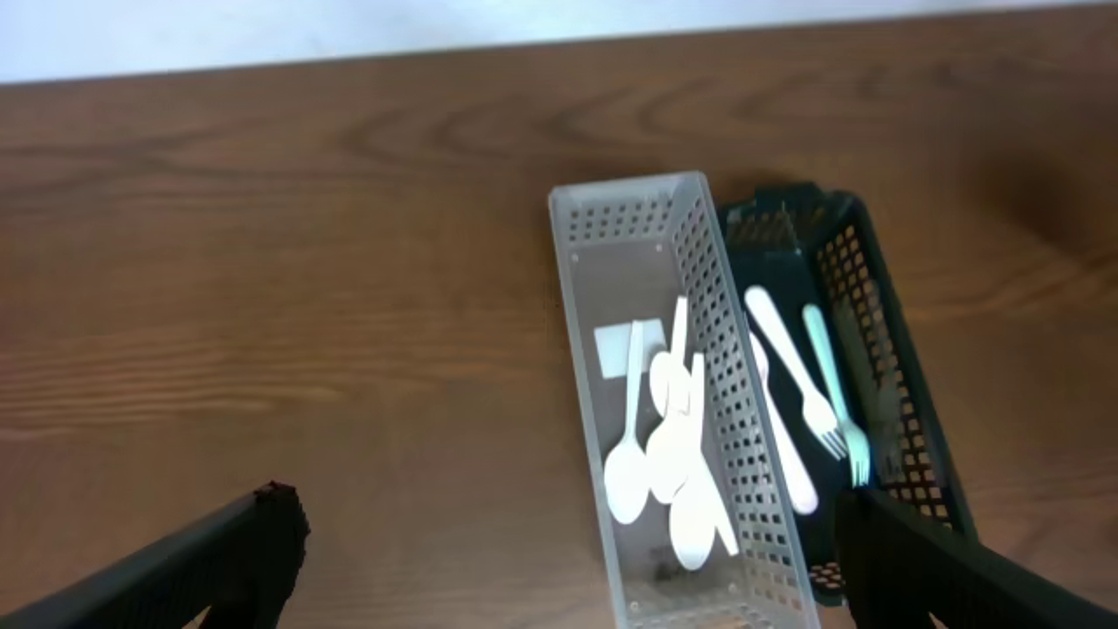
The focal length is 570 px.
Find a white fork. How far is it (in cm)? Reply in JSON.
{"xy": [821, 418], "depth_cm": 47.4}
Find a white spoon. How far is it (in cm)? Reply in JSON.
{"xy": [626, 463], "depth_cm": 46.2}
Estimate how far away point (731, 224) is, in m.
0.467
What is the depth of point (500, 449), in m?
0.465
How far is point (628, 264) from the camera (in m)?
0.519
